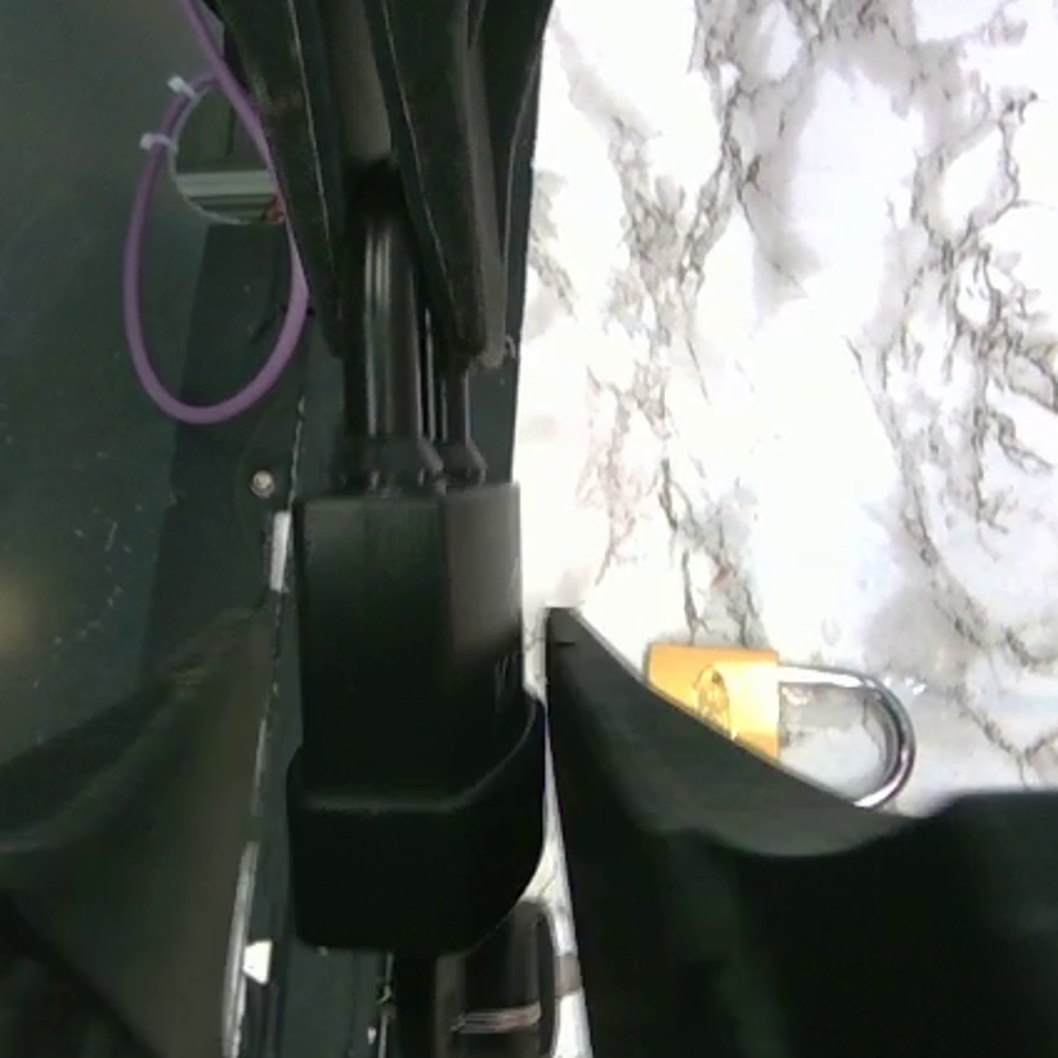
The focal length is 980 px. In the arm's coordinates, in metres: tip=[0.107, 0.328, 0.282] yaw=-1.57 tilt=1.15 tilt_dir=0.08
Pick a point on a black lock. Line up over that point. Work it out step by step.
Black lock: at (404, 758)
Going straight down, the gripper lands at: (402, 632)
Gap right in the image: about 0.010 m
Gap up in the image: about -0.020 m
Image right, in the arm's axes = (cos(yaw), sin(yaw)) = (cos(-1.57), sin(-1.57)) = (0.001, -1.000)
Image up, in the arm's axes = (-sin(yaw), cos(yaw)) = (1.000, 0.001)
Move = gap right * image right + gap up * image up = 0.010 * (0.001, -1.000) + (-0.020) * (1.000, 0.001) = (-0.020, -0.010) m
New position = tip + move = (0.107, 0.328) + (-0.020, -0.010) = (0.087, 0.318) m
Distance to move = sqrt((-0.020)^2 + (-0.010)^2) = 0.022 m
Lined up to begin with (within 0.02 m)? 0.022 >= 0.02, so no
